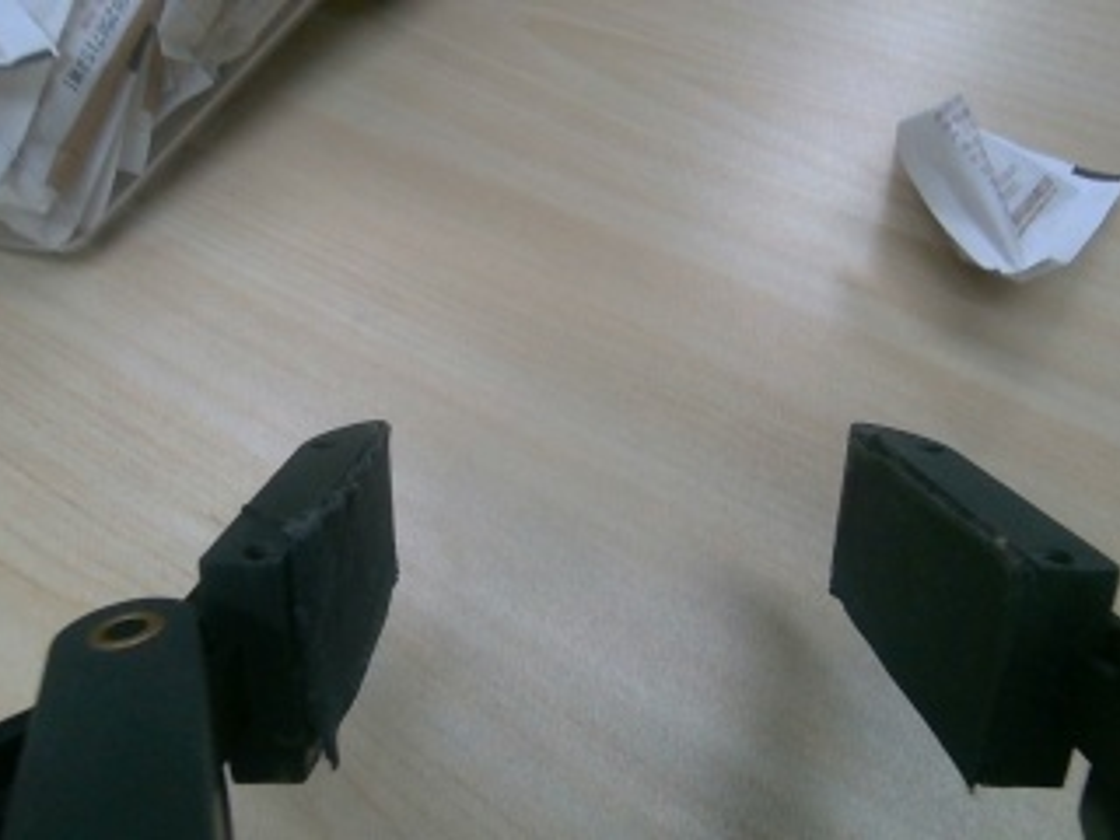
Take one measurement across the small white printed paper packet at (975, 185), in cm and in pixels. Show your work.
Physical span ≈ 4.2 cm
Opposite edges: (897, 149), (1087, 238)
Span in the image = √((1087 − 897)² + (238 − 149)²) = 210 px
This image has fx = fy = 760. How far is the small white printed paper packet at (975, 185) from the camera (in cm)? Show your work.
Depth = focal length × physical span ÷ span in the image = 760 × 4.2 ÷ 210 = 15.2 cm
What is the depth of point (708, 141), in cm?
18.1
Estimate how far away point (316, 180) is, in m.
0.171
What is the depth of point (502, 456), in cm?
13.2
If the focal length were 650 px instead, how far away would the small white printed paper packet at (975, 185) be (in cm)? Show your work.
Depth = focal length × physical span ÷ span in the image = 650 × 4.2 ÷ 210 = 13.0 cm
